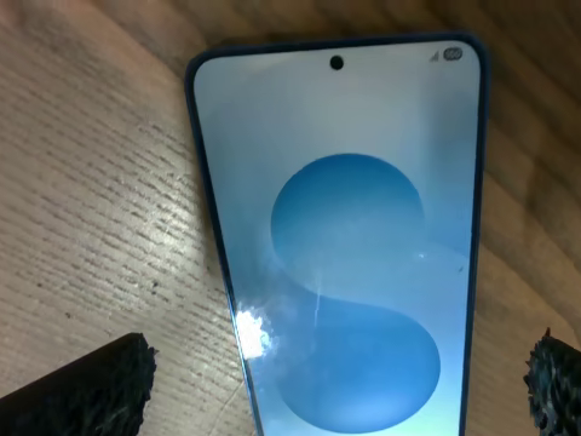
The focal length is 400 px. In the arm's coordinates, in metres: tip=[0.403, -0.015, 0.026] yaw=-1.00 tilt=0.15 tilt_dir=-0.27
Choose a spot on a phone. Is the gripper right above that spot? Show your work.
Phone: pixel (339, 122)
Where the gripper would land: (331, 295)
Offset right in the picture ≈ 0.002 m
Offset up in the picture ≈ 0.052 m
Picture right, in the arm's axes = (cos(yaw), sin(yaw)) = (cos(-1.00), sin(-1.00)) = (0.540, -0.841)
Picture up, in the arm's axes = (-sin(yaw), cos(yaw)) = (0.841, 0.540)
Move = offset right × picture right + offset up × picture up = 0.002 × (0.540, -0.841) + 0.052 × (0.841, 0.540) = (0.045, 0.026) m
New position = tip + move = (0.403, -0.015) + (0.045, 0.026) = (0.448, 0.011) m
Distance to move = √(0.045² + 0.026²) = 0.052 m
Lined up (within 0.02 m)? 0.052 ≥ 0.02, so no
